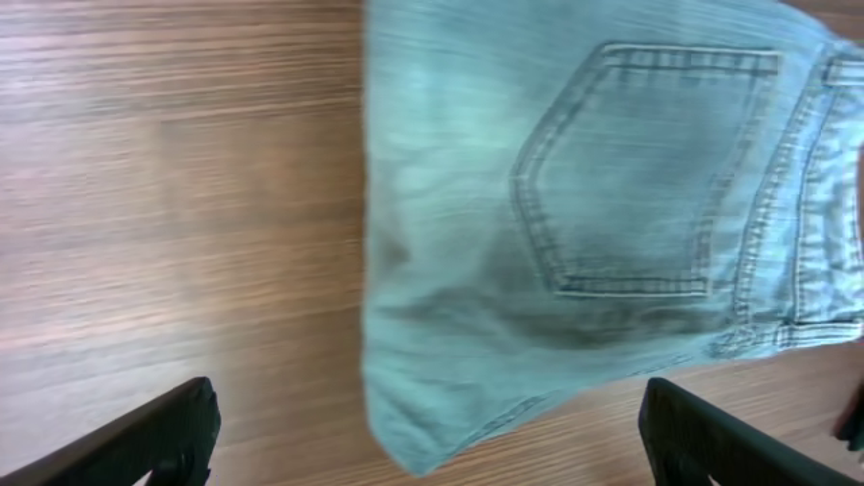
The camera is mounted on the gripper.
TCP aim correction toward the stitched back pocket ... right: 11.2 cm, then up: 1.3 cm
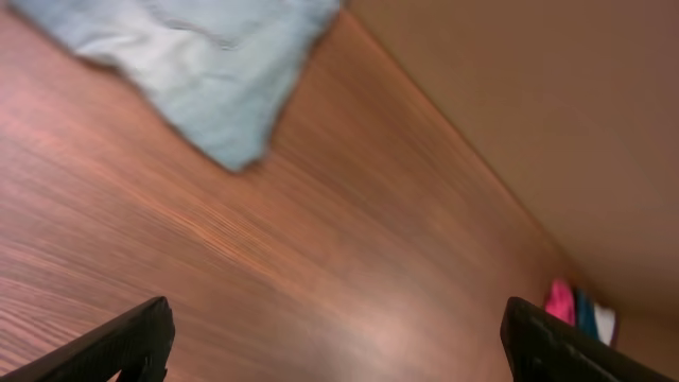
TCP aim correction toward the stitched back pocket ... left: 11.8 cm, then up: 7.5 cm
